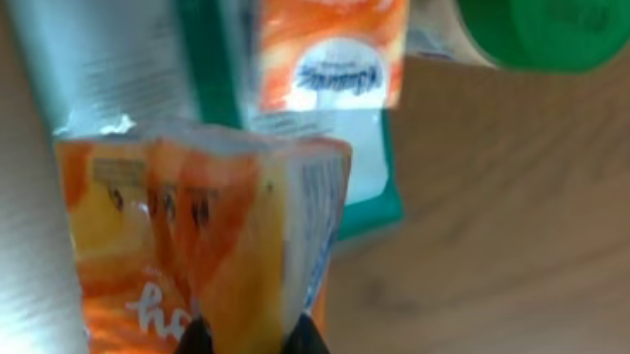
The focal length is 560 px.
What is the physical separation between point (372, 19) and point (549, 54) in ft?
0.187

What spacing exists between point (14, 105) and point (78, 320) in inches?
3.57

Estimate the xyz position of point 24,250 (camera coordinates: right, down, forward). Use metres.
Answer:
(-0.110, 0.028, 0.200)

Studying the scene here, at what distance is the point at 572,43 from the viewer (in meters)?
0.189

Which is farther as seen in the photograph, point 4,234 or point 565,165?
point 565,165

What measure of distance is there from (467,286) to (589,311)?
0.117m

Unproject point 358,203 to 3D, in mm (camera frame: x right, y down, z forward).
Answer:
(18, 12, 250)

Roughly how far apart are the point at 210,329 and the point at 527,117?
0.270 m

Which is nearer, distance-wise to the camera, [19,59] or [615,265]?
[19,59]

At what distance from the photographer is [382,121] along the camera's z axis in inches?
9.75

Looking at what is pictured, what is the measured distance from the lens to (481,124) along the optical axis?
0.297 metres

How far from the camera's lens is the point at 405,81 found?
10.47 inches

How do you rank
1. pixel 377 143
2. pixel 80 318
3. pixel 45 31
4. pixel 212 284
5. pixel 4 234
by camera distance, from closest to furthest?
1. pixel 212 284
2. pixel 45 31
3. pixel 4 234
4. pixel 80 318
5. pixel 377 143

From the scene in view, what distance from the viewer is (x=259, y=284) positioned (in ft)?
0.257

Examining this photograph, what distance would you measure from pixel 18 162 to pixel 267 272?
0.498 feet

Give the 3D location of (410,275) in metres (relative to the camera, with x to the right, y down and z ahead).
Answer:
(0.049, 0.051, 0.302)

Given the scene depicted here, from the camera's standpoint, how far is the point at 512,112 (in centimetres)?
30.6

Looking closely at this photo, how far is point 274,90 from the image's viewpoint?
0.646 ft

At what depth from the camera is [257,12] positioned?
0.190 m

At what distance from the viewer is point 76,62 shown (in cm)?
18.0

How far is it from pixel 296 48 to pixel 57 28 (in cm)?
8.1

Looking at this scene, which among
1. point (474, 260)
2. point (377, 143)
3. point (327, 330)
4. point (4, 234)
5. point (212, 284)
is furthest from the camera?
point (474, 260)

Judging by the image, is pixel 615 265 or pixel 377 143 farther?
pixel 615 265
